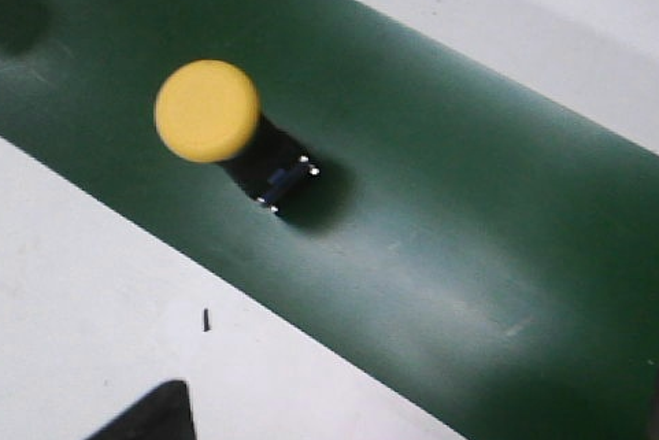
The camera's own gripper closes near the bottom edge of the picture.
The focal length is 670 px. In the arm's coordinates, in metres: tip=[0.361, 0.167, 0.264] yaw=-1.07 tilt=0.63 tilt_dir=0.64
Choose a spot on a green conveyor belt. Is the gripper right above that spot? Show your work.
Green conveyor belt: at (504, 259)
Where the gripper would land: (474, 424)
Offset right in the picture: about 0.017 m
Offset up in the picture: about 0.068 m
Picture right, in the arm's axes = (cos(yaw), sin(yaw)) = (cos(-1.07), sin(-1.07)) = (0.480, -0.877)
Picture up, in the arm's axes = (-sin(yaw), cos(yaw)) = (0.877, 0.480)
Move = offset right * picture right + offset up * picture up = 0.017 * (0.480, -0.877) + 0.068 * (0.877, 0.480) = (0.068, 0.018) m
Goal = tip + move = (0.361, 0.167) + (0.068, 0.018) = (0.429, 0.185) m
Length of the move = sqrt(0.068^2 + 0.018^2) = 0.070 m
Lined up (within 0.02 m)? 0.070 >= 0.02, so no
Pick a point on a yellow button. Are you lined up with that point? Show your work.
Yellow button: at (208, 99)
Where the gripper would land: (474, 424)
Offset right in the picture: about -0.073 m
Offset up in the picture: about 0.099 m
Picture right, in the arm's axes = (cos(yaw), sin(yaw)) = (cos(-1.07), sin(-1.07)) = (0.480, -0.877)
Picture up, in the arm's axes = (-sin(yaw), cos(yaw)) = (0.877, 0.480)
Move = offset right * picture right + offset up * picture up = -0.073 * (0.480, -0.877) + 0.099 * (0.877, 0.480) = (0.052, 0.112) m
Goal = tip + move = (0.361, 0.167) + (0.052, 0.112) = (0.413, 0.279) m
Length of the move = sqrt(0.052^2 + 0.112^2) = 0.123 m
Lined up (within 0.02 m)? 0.123 >= 0.02, so no
